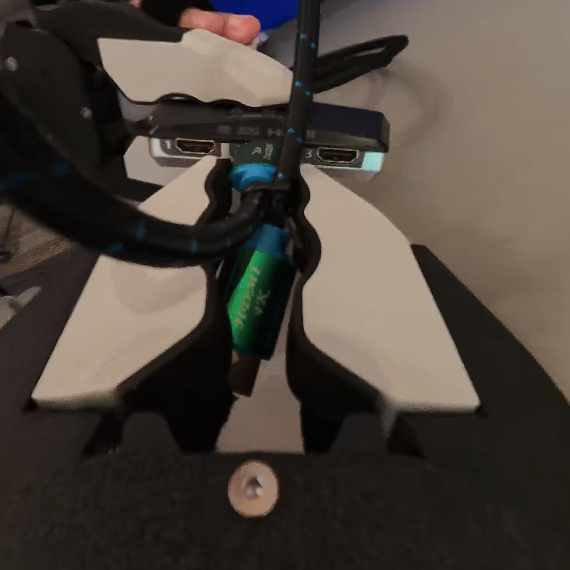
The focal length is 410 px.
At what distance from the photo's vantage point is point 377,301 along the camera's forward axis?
8.3cm

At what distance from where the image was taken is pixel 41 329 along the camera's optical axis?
0.238ft

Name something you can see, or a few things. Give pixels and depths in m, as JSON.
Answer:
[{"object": "green hdmi plug", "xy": [253, 154], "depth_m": 0.129}, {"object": "switch", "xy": [348, 123], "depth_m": 0.142}]

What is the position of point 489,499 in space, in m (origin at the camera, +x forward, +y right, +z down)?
(0.057, 0.024, 0.024)

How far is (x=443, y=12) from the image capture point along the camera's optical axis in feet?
1.037

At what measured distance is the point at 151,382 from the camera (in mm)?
68

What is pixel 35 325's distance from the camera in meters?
0.073

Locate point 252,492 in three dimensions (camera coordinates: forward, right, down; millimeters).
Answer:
(58, -5, 24)

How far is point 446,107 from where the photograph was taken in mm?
288

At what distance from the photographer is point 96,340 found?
7.2cm

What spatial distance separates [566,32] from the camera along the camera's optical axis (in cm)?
27.7
